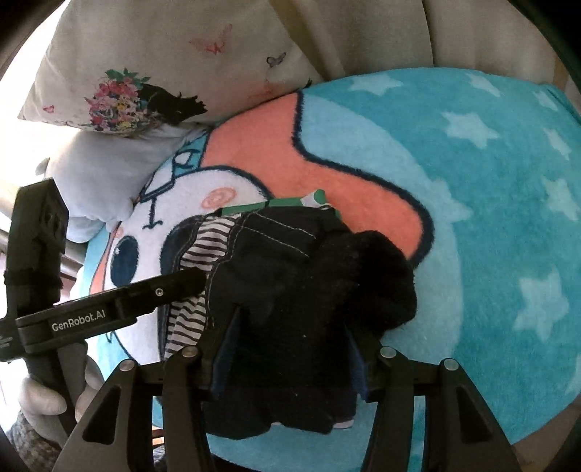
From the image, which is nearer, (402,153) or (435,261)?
(435,261)

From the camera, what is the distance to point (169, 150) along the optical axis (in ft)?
0.941

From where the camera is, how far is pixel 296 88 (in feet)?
0.763

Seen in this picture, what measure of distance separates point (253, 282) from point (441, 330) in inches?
4.73

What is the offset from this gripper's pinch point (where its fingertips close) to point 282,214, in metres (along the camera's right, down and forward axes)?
(-0.005, -0.057, 0.003)

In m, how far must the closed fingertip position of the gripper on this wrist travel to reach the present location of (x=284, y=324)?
0.032

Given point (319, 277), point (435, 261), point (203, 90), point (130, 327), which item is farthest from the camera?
point (130, 327)

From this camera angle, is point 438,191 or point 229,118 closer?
point 438,191

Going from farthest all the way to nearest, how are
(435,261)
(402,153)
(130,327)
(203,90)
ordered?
1. (130,327)
2. (203,90)
3. (402,153)
4. (435,261)

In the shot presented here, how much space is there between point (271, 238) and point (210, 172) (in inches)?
6.38

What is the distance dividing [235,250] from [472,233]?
0.535 feet

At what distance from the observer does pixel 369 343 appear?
0.258 ft

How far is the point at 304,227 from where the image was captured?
122mm

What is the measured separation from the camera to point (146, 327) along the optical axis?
211mm

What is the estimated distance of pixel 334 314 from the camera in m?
0.092

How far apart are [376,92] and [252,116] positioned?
0.152 metres

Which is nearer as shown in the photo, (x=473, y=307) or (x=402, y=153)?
(x=473, y=307)

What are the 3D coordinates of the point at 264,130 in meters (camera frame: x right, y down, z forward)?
(-0.027, -0.133, 0.225)

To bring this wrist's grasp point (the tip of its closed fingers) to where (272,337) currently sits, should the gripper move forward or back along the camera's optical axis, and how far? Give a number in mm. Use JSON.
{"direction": "back", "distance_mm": 33}

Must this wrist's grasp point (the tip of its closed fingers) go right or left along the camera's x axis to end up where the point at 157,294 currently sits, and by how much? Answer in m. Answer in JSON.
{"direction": "left", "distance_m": 0.081}

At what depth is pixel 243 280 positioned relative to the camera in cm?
11.9

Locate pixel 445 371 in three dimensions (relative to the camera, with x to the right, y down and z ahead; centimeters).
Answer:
(5.7, 4.5, 5.7)

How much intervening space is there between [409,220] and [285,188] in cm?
10.6

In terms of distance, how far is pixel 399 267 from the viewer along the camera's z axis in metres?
0.104

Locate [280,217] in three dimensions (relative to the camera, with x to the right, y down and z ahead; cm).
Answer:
(-0.5, -1.9, 13.1)

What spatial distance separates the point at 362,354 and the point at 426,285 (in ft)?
0.266

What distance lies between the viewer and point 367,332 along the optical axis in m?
0.085
